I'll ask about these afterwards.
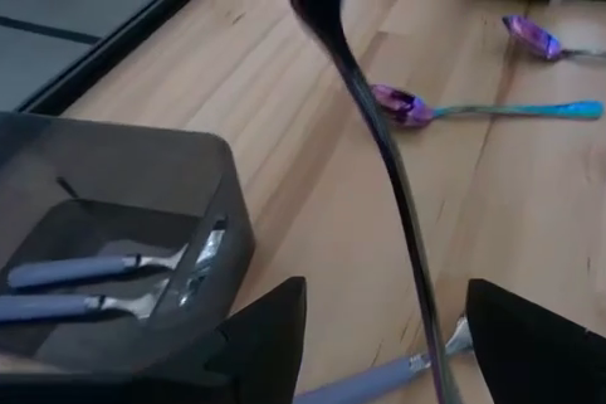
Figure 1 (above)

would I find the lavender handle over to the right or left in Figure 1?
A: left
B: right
A: left
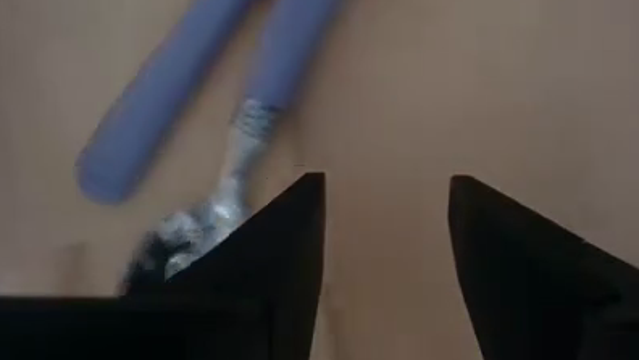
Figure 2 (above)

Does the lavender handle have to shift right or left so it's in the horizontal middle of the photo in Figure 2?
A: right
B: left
A: right
